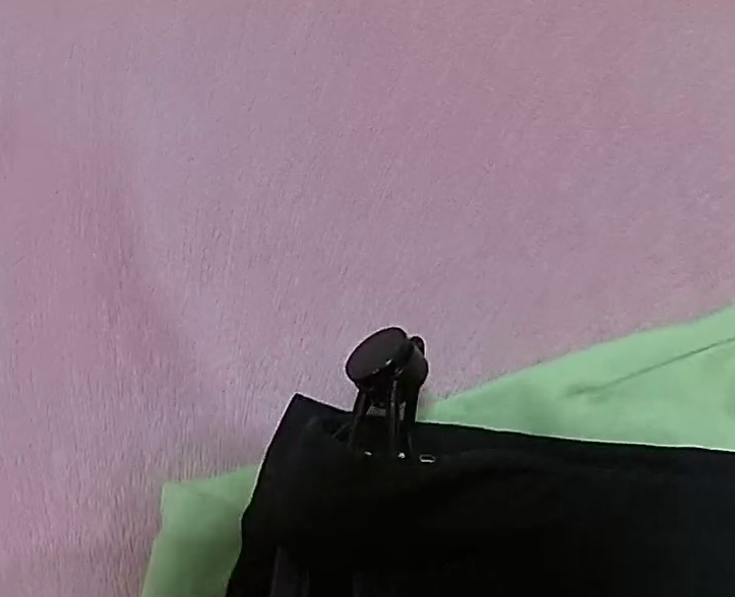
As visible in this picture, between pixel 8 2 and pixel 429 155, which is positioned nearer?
pixel 429 155

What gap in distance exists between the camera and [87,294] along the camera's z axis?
0.461 feet

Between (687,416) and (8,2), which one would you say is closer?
(687,416)

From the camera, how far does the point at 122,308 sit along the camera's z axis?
138 mm

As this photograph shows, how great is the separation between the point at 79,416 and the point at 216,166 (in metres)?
0.074

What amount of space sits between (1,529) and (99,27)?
175 mm

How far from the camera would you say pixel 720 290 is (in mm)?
135

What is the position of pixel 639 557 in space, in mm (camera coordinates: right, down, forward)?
(53, 47, 104)

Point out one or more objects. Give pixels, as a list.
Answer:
- cord stopper (382,358)

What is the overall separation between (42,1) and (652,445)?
0.265 metres

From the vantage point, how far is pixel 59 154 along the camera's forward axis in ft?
0.546

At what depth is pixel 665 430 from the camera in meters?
0.117

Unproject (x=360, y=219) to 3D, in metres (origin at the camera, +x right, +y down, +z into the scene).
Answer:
(-0.002, -0.019, 0.150)

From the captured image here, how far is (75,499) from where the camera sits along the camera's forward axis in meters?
0.115

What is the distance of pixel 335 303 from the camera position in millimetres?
139

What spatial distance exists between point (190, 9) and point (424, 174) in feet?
0.368

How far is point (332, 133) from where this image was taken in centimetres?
16.5

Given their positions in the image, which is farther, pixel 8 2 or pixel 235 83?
pixel 8 2
